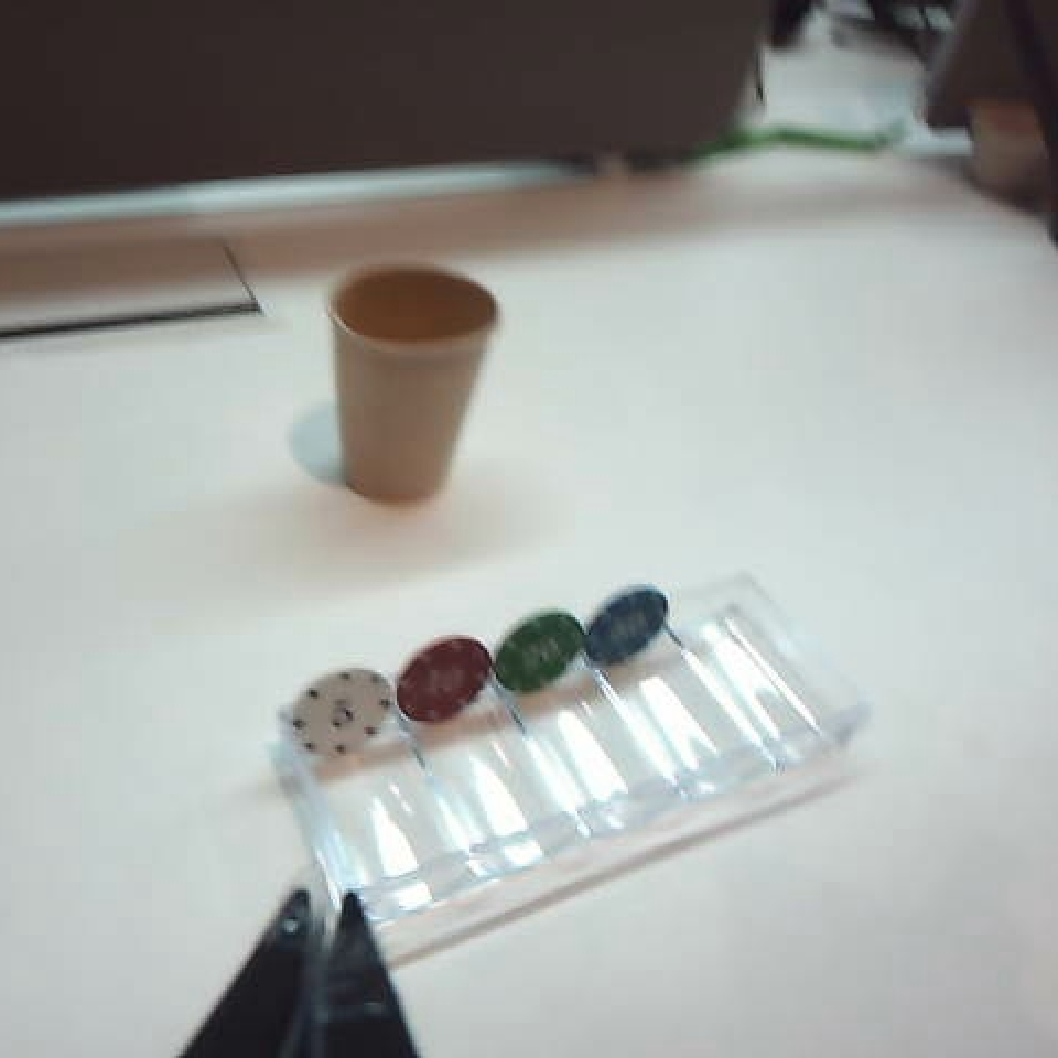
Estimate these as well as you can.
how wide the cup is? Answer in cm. 6.1
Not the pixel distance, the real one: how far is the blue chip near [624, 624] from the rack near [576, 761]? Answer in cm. 5.8
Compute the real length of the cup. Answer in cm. 10.7
